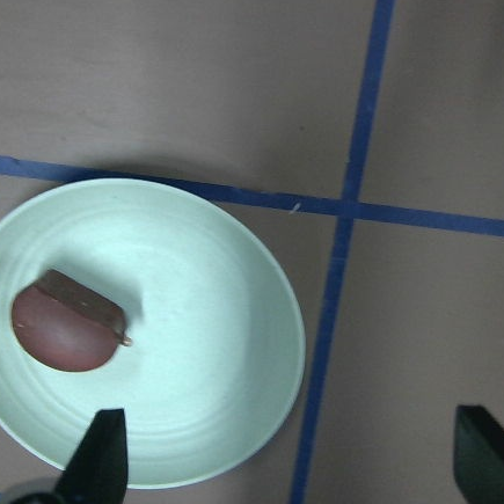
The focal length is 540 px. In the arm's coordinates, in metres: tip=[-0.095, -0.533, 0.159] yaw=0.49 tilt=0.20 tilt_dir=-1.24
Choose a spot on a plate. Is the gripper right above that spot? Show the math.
Plate: at (204, 382)
Where the gripper would land: (276, 260)
Offset right in the picture ≈ -0.043 m
Offset up in the picture ≈ -0.091 m
Picture right, in the arm's axes = (cos(yaw), sin(yaw)) = (cos(0.49), sin(0.49)) = (0.882, 0.471)
Picture up, in the arm's axes = (-sin(yaw), cos(yaw)) = (-0.471, 0.882)
Move = offset right · picture right + offset up · picture up = -0.043 · (0.882, 0.471) + (-0.091) · (-0.471, 0.882) = (0.005, -0.101) m
New position = tip + move = (-0.095, -0.533) + (0.005, -0.101) = (-0.090, -0.634) m
Length of the move = √(0.005² + (-0.101)²) = 0.101 m
Lined up (within 0.02 m)? 0.101 ≥ 0.02, so no
